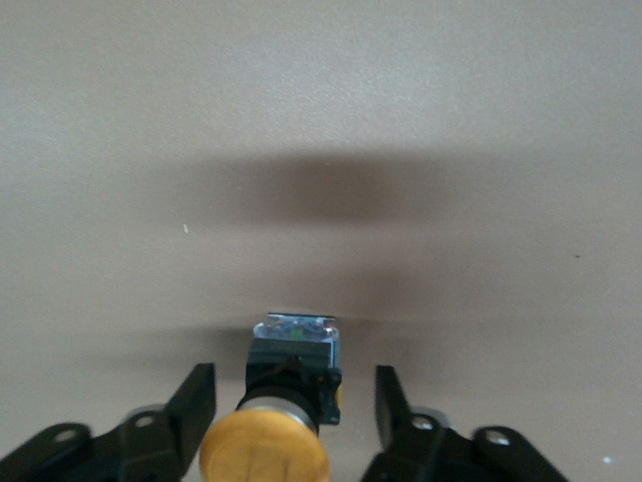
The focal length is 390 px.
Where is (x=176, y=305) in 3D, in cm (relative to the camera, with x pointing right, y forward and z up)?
(-7.0, 18.5, -3.0)

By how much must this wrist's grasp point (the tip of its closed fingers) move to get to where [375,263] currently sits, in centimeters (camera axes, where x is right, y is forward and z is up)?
(3.4, 0.8, 5.0)

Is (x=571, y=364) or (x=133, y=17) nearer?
(x=133, y=17)

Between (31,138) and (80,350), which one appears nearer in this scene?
(31,138)

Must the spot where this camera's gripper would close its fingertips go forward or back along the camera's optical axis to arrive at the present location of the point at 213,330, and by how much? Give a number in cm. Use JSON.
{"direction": "forward", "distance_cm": 2.3}

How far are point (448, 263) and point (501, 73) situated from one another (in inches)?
3.10

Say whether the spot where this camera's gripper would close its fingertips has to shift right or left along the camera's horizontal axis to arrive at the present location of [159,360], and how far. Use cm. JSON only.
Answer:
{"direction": "left", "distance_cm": 7.1}

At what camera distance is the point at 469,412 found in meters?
0.186

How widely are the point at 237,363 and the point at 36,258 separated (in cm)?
10.9

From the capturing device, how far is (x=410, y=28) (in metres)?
0.149

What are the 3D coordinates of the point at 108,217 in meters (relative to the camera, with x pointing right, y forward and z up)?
(-0.099, 0.177, 0.012)

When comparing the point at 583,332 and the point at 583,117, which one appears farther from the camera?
the point at 583,332

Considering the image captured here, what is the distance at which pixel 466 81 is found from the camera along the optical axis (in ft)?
0.497

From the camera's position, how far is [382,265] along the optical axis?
172 mm

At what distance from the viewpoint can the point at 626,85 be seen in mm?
147

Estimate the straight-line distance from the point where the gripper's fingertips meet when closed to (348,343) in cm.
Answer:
3.2

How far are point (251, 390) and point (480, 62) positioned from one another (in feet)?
0.483

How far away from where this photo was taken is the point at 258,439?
0.105 metres

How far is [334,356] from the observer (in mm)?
163

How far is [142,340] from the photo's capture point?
191 mm

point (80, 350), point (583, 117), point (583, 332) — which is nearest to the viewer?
point (583, 117)

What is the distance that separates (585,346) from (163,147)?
0.207m

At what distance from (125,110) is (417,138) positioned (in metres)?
0.124

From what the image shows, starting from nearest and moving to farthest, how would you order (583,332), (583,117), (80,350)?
(583,117) < (583,332) < (80,350)

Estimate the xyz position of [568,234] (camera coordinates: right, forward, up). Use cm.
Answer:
(10.3, 16.2, 0.3)

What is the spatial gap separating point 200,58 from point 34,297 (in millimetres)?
142

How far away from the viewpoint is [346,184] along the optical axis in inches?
6.49
